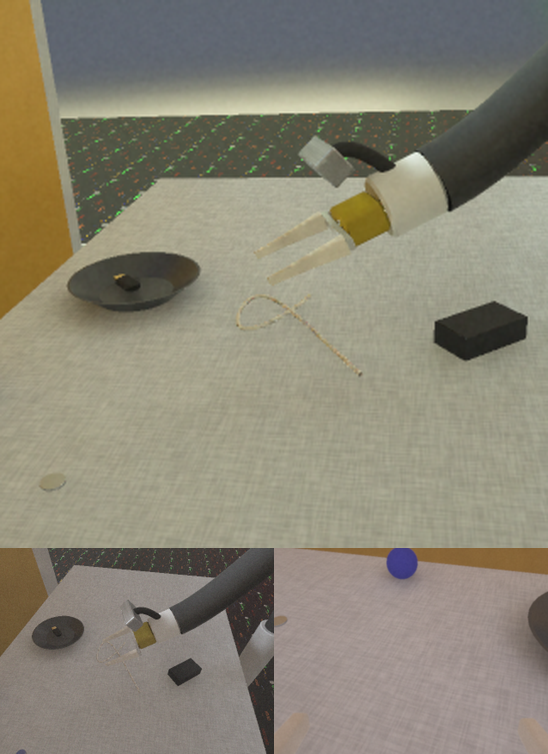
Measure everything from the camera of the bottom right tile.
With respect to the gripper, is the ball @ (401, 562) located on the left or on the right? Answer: left
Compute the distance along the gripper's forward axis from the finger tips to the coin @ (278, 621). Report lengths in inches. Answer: 8.0
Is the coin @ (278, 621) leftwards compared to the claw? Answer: Yes.
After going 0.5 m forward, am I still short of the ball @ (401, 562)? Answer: No.
